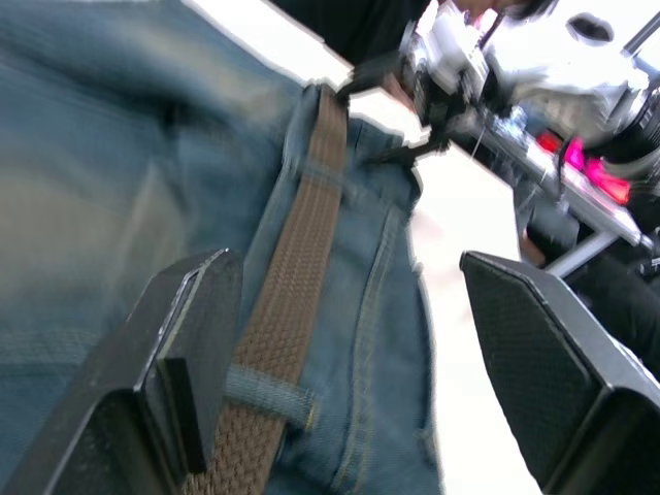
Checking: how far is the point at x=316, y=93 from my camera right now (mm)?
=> 355 millimetres
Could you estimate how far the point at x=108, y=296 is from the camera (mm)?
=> 158 millimetres
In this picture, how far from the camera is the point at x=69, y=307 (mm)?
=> 147 millimetres
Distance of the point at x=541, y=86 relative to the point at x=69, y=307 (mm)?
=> 325 millimetres
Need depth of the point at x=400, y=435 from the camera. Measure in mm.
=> 178 millimetres
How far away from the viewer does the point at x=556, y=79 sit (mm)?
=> 295 millimetres
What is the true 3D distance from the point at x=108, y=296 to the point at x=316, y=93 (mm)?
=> 261 millimetres
